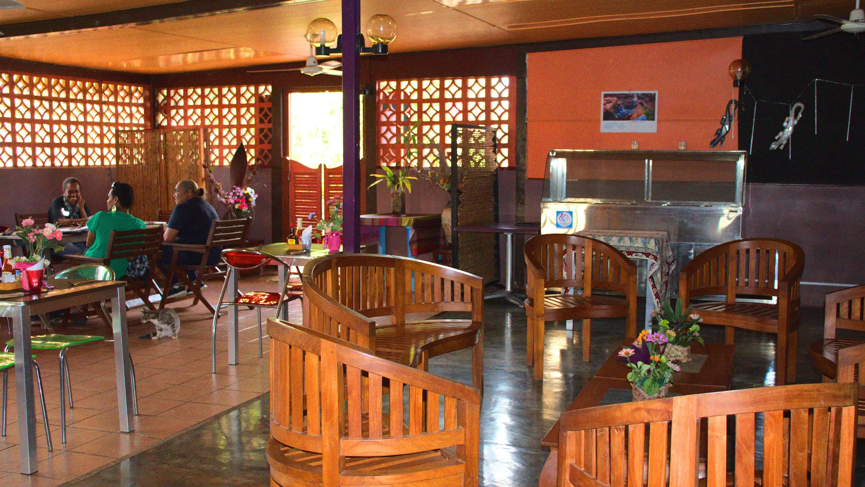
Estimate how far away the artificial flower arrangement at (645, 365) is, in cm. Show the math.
Edge pixels: (641, 330), (664, 397)
True size ≈ 25.8 cm
Size in pixels = sqrt((664 - 641)^2 + (397 - 330)^2) = 71 px
Focal length ≈ 780 px
Distance from the camera = focal length * true size / size in pixels = 780 * 25.8 / 71 = 283.4 cm
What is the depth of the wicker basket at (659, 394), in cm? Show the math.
Edge pixels: (631, 385), (672, 385)
True size ≈ 15.1 cm
Size in pixels = 672 - 631 = 41 px
Distance from the camera = focal length * true size / size in pixels = 780 * 15.1 / 41 = 287.3 cm
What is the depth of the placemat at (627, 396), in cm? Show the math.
Edge pixels: (598, 404), (682, 394)
True size ≈ 32.9 cm
Size in pixels = sqrt((682 - 598)^2 + (404 - 394)^2) = 85 px
Distance from the camera = focal length * true size / size in pixels = 780 * 32.9 / 85 = 301.9 cm
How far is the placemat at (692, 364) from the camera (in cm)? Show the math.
Edge pixels: (678, 364), (704, 364)
True size ≈ 11.8 cm
Size in pixels = 704 - 678 = 26 px
Distance from the camera = focal length * true size / size in pixels = 780 * 11.8 / 26 = 354.0 cm
